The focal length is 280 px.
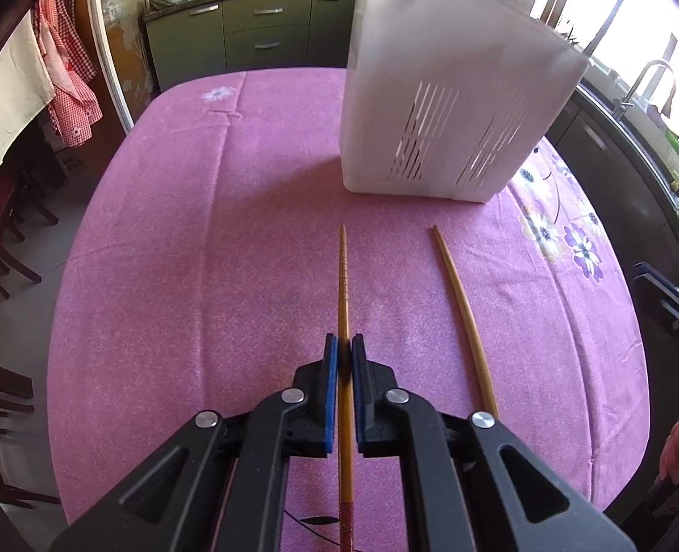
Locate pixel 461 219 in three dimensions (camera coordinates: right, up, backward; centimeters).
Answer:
(9.6, 4.4, -19.7)

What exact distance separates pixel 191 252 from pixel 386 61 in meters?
0.159

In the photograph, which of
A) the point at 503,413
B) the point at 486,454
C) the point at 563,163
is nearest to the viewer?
the point at 486,454

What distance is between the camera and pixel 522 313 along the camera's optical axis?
0.167 meters

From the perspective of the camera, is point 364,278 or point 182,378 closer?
point 182,378

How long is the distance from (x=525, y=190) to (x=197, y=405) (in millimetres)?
335

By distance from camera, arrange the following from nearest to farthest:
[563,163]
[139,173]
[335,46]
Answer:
[139,173]
[563,163]
[335,46]

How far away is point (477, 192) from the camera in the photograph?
19.4 centimetres

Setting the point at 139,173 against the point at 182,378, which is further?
the point at 139,173

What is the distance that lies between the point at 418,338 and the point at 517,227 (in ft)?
0.479

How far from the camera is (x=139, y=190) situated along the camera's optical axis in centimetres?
18.0

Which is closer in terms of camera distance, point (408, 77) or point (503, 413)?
point (408, 77)

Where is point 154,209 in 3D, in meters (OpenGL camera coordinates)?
(-0.143, 0.051, -0.173)

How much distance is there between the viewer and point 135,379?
0.396ft

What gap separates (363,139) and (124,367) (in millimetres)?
201

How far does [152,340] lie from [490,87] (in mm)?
240

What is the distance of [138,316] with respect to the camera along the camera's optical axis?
0.137 meters

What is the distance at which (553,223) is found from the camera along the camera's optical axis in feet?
0.708

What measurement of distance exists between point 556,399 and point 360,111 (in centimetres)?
23.2

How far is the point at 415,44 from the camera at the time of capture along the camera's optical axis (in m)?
0.089

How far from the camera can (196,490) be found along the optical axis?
4.1 centimetres

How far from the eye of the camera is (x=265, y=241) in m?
0.170

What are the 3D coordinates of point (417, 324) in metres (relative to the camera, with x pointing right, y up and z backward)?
(0.046, -0.029, -0.156)
